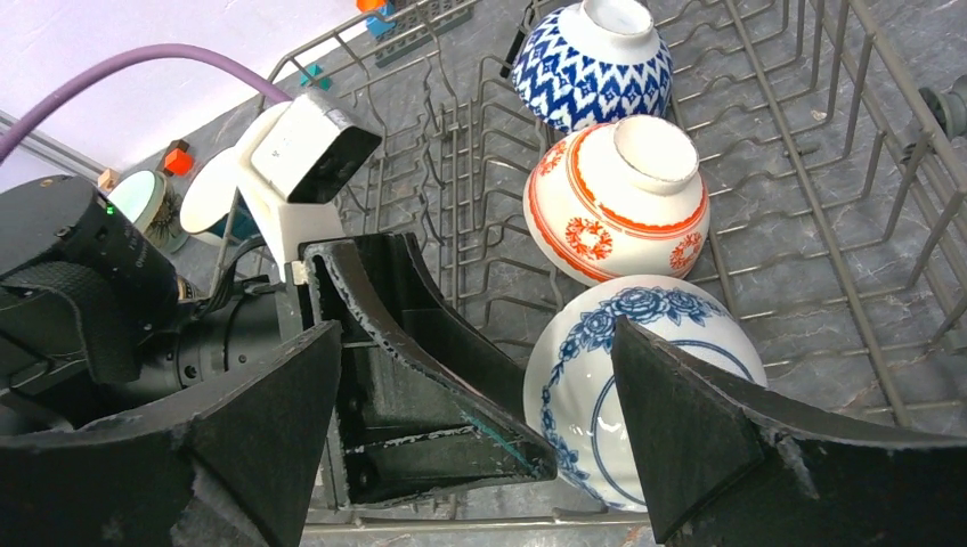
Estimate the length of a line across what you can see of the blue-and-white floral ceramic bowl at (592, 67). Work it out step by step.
Physical size ~ 10.3 cm
Edges: (512, 78), (668, 49)
Apparent size = sqrt((668 - 512)**2 + (78 - 49)**2) = 159 px
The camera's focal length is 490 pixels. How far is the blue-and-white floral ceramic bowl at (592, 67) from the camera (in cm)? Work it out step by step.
Distance = focal length * physical size / apparent size = 490 * 10.3 / 159 = 31.7 cm
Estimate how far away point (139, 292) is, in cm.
18.9
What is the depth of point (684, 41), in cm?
38.4
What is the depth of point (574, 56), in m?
0.308
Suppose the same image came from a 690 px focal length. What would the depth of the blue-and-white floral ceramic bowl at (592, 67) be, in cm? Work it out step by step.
Distance = focal length * physical size / apparent size = 690 * 10.3 / 159 = 44.7 cm
